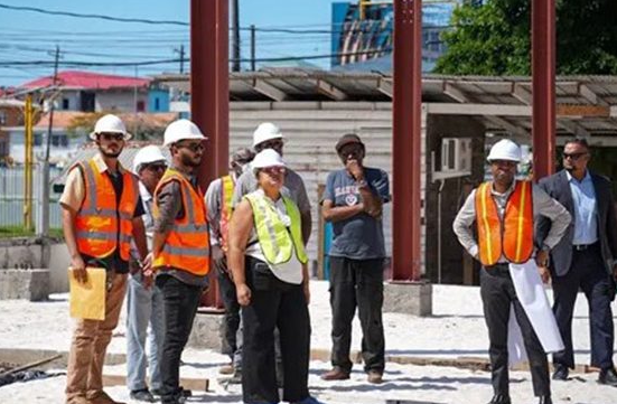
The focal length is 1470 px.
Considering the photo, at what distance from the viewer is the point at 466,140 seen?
28024 mm

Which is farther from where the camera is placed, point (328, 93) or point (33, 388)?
point (328, 93)

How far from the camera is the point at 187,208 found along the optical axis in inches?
395

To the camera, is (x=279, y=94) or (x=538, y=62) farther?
(x=279, y=94)

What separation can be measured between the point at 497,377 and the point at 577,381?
6.22 feet

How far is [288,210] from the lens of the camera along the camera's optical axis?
10.5 meters

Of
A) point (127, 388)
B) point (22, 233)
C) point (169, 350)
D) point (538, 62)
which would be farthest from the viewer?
point (22, 233)

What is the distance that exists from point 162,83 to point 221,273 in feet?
52.8

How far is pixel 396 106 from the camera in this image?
729 inches

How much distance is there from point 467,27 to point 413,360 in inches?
1025

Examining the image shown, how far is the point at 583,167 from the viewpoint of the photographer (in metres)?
12.3

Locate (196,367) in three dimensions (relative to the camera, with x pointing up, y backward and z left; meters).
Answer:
(-1.46, -12.96, 0.99)

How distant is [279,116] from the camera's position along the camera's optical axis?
27430 mm

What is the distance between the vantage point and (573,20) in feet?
115

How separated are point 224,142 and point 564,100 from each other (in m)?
14.0

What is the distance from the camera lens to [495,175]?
10.7 meters

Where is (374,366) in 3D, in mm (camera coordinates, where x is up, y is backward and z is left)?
(-1346, -12088, -540)

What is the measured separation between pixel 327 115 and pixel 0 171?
6171mm

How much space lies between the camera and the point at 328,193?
479 inches

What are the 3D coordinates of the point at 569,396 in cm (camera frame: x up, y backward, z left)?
(-150, -1145, -201)

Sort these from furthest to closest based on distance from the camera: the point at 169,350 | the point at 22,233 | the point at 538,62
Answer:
the point at 22,233
the point at 538,62
the point at 169,350

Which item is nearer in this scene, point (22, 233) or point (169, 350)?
point (169, 350)

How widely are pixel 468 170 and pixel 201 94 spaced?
1417cm
